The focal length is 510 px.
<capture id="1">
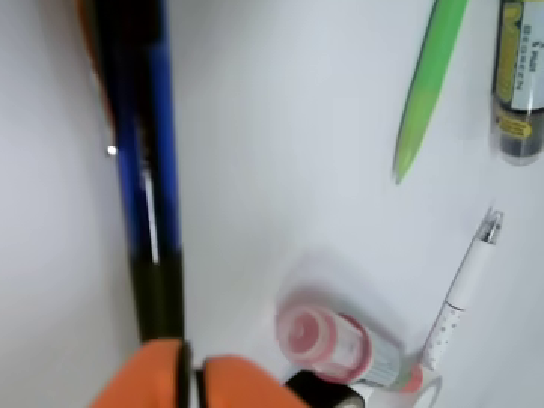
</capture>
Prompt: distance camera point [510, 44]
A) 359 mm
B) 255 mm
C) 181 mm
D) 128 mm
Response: C

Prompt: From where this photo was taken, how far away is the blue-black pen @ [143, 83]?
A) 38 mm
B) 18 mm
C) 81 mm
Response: C

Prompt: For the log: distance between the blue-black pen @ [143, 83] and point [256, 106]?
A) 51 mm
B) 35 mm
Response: B

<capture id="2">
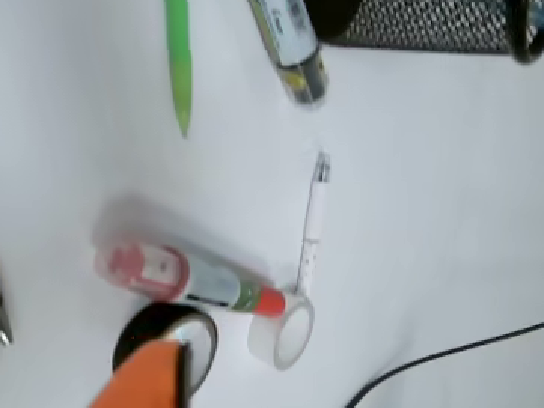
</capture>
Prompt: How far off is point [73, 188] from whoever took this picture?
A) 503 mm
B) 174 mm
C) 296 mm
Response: B

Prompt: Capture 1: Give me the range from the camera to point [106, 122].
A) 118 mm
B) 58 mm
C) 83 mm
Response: C

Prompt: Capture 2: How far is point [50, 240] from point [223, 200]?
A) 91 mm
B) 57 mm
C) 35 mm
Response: A

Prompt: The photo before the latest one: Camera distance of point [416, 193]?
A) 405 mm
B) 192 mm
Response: B

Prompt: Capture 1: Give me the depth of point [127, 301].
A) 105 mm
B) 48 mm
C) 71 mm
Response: A

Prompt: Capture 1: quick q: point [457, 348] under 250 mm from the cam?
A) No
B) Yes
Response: A

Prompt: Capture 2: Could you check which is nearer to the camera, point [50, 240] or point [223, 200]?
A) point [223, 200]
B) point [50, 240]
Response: B

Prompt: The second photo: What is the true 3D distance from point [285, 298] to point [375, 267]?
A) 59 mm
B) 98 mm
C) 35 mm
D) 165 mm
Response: D

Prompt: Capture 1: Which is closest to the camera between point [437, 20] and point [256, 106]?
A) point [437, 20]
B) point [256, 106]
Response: B

